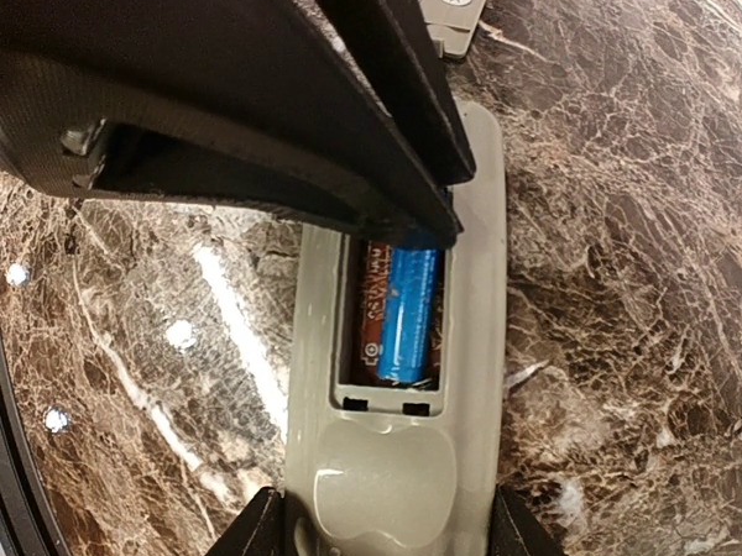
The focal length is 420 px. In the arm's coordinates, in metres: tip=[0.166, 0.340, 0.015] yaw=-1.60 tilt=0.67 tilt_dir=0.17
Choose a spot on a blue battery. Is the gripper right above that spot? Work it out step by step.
Blue battery: at (413, 268)
Going straight down, the gripper lands at: (385, 508)
Offset right in the picture ≈ 0.008 m
Offset up in the picture ≈ 0.055 m
Picture right, in the arm's axes = (cos(yaw), sin(yaw)) = (cos(-1.60), sin(-1.60)) = (-0.029, -1.000)
Picture up, in the arm's axes = (-sin(yaw), cos(yaw)) = (1.000, -0.029)
Move = offset right · picture right + offset up · picture up = 0.008 · (-0.029, -1.000) + 0.055 · (1.000, -0.029) = (0.055, -0.010) m
New position = tip + move = (0.166, 0.340) + (0.055, -0.010) = (0.221, 0.330) m
Length of the move = √(0.055² + (-0.010)²) = 0.056 m
Lined up (within 0.02 m)? 0.056 ≥ 0.02, so no
